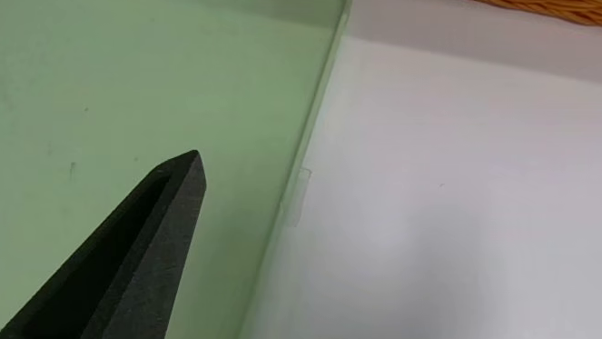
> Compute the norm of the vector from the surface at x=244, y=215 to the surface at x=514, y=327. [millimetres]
Somewhere around 131mm.
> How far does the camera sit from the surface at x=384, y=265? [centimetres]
It's 26.1cm away.
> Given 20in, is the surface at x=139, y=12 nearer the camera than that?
yes
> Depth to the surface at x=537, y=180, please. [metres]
I'd estimate 0.274m.
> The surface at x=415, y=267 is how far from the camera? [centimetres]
It's about 25.9cm away.
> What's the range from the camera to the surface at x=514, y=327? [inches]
About 9.5in.
